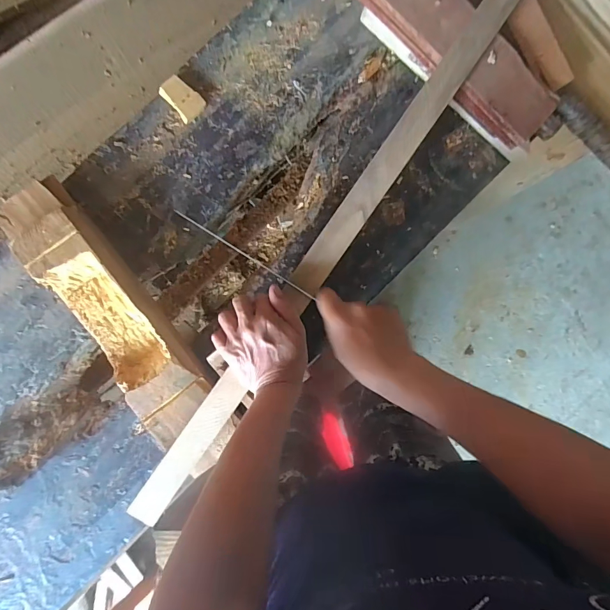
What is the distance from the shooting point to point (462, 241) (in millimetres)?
1243

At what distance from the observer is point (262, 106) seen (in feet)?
1.728

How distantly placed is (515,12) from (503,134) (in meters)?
0.154

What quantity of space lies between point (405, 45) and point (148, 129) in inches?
13.76

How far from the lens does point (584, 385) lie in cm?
129.7

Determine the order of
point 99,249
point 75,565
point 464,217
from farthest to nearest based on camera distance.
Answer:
point 464,217
point 75,565
point 99,249

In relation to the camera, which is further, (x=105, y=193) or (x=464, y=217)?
(x=464, y=217)

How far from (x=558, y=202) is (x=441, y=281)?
479mm

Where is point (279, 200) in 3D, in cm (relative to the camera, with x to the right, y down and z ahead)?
(-4.9, -19.8, 74.5)

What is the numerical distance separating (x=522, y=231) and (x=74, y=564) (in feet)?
4.498

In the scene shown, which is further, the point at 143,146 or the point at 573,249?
the point at 573,249

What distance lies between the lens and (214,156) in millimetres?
524

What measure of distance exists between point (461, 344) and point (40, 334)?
112.8 centimetres

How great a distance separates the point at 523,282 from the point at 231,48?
1124mm

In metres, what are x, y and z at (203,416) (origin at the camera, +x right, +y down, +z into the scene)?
(-0.118, 0.130, 0.459)

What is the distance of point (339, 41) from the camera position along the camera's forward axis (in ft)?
1.738

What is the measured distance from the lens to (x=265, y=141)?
0.530 meters

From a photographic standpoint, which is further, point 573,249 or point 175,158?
point 573,249

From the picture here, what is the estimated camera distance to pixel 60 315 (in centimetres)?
51.3

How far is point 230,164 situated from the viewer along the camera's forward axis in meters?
0.526

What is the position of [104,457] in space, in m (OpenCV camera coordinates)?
(-0.267, 0.203, 0.524)

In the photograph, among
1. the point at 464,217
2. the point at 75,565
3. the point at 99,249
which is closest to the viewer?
the point at 99,249

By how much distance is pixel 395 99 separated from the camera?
53.6 centimetres
